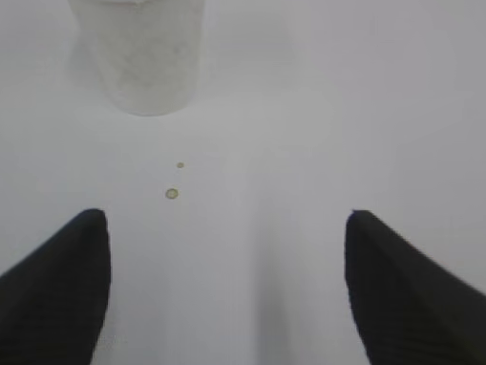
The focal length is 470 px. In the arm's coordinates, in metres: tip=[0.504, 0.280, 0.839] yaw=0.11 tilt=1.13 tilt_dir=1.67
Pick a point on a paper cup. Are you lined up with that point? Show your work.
Paper cup: pixel (136, 13)
Where the gripper would land if it went straight down: (222, 355)
Gap right in the image ≈ -0.040 m
Gap up in the image ≈ 0.117 m
Image right, in the arm's axes = (cos(yaw), sin(yaw)) = (cos(0.11), sin(0.11)) = (0.994, 0.110)
Image up, in the arm's axes = (-sin(yaw), cos(yaw)) = (-0.110, 0.994)
Move = gap right * image right + gap up * image up = -0.040 * (0.994, 0.110) + 0.117 * (-0.110, 0.994) = (-0.053, 0.112) m
Target = tip + move = (0.504, 0.280) + (-0.053, 0.112) = (0.451, 0.392) m
Distance to move = sqrt((-0.053)^2 + 0.112^2) = 0.124 m
Lined up (within 0.02 m)? 0.124 >= 0.02, so no
